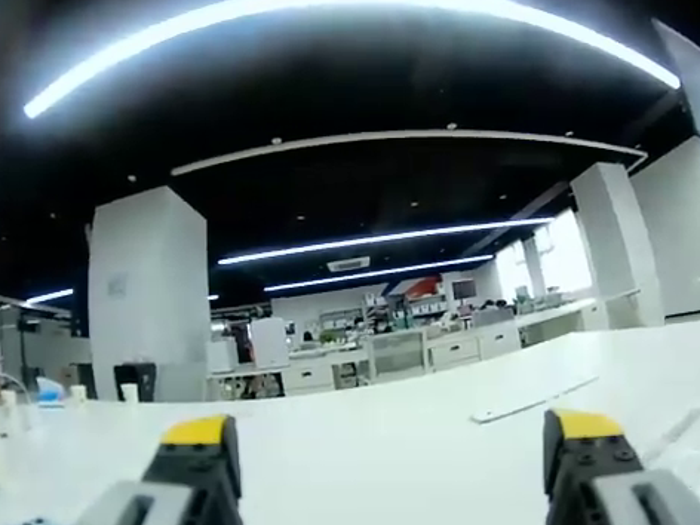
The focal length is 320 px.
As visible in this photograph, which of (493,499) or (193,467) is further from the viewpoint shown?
(493,499)

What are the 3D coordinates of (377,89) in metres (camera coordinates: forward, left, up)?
(2.184, -0.180, 1.359)

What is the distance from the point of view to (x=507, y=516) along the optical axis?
0.173 m

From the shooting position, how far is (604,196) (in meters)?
3.245

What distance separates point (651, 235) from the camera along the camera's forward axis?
10.354 feet

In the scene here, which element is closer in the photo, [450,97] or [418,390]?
[418,390]

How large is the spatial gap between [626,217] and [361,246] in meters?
4.191

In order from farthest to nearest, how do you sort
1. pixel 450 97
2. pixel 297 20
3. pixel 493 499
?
pixel 450 97
pixel 297 20
pixel 493 499

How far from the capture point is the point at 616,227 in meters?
3.090

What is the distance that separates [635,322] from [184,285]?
5455 mm

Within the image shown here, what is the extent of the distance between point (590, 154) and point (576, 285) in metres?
2.539

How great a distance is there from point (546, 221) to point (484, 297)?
1999 millimetres

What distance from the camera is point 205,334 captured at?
10.222 feet

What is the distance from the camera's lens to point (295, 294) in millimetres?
5217

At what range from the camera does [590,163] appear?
11.132 ft

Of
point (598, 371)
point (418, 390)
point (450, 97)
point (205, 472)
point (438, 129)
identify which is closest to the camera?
point (205, 472)

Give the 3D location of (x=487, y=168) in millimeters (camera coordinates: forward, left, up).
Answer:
(3493, -1676, 1192)

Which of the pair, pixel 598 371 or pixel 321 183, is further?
pixel 321 183

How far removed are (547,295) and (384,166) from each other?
377.2 centimetres

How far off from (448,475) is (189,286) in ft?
10.666

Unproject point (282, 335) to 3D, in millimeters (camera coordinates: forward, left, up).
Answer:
(2468, 560, -592)

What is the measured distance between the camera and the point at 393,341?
7.208ft

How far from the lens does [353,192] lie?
12.268 ft
